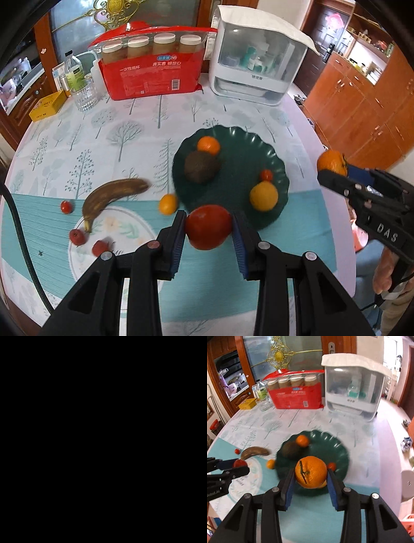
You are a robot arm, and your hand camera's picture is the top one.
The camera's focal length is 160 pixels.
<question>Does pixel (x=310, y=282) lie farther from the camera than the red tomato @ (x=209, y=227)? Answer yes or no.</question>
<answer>No.</answer>
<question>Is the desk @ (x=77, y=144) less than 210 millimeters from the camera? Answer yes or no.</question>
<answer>No.</answer>
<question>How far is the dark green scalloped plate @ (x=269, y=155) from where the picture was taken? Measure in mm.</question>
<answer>340</answer>
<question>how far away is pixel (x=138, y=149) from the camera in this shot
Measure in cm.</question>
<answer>32.7</answer>
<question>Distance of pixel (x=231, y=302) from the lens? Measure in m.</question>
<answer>0.207</answer>
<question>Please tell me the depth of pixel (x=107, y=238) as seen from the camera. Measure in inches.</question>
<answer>9.1</answer>
